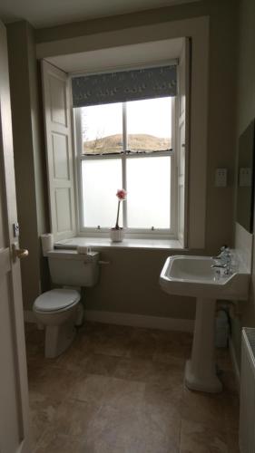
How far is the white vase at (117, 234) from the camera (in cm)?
266.0
